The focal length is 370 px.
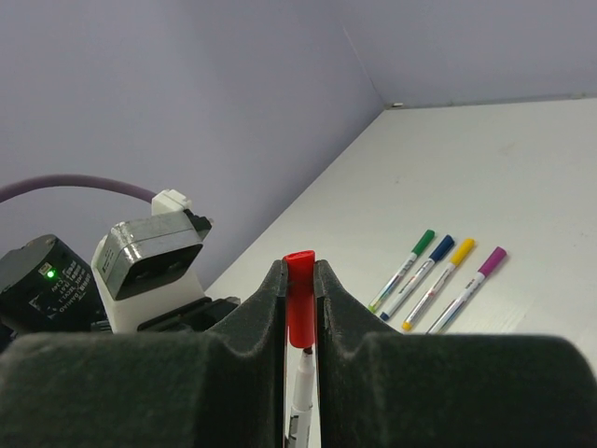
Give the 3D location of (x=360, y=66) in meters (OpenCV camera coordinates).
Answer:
(0.133, -0.385, 0.865)

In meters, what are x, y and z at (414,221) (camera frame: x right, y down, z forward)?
(0.164, -0.011, 0.548)

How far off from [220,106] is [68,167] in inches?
11.54

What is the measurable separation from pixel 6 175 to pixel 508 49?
0.840 m

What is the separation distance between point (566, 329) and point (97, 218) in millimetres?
708

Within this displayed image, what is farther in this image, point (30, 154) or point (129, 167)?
point (129, 167)

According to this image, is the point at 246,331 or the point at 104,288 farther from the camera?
the point at 104,288

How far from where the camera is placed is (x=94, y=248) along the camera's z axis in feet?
2.200

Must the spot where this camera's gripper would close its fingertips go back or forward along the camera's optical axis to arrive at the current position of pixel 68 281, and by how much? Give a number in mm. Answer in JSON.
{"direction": "forward", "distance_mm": 77}

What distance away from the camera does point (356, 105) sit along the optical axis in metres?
0.883

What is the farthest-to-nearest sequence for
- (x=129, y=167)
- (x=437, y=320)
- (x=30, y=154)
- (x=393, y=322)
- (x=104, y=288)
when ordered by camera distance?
(x=129, y=167) → (x=30, y=154) → (x=393, y=322) → (x=437, y=320) → (x=104, y=288)

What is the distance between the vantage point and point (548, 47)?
547 millimetres

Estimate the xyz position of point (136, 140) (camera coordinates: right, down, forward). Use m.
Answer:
(-0.306, -0.161, 0.664)

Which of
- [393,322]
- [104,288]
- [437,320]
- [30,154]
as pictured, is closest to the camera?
[104,288]

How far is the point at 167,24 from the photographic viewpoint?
64.5 cm

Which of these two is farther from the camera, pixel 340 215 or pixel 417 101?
pixel 417 101

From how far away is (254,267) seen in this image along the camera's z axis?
720 mm

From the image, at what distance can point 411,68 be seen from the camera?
774mm

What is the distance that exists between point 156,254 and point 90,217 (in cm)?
57.8

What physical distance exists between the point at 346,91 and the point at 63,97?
572 millimetres

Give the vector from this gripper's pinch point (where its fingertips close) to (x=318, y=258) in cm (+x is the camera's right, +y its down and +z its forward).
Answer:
(2.5, 3.3, 47.1)

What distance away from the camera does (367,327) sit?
0.264 ft

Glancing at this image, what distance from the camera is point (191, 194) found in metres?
0.733

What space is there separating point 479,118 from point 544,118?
112mm

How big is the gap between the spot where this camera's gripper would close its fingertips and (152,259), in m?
0.076

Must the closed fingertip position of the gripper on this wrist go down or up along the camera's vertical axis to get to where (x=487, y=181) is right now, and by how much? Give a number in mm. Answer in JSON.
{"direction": "up", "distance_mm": 83}

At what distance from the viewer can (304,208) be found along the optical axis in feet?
2.526
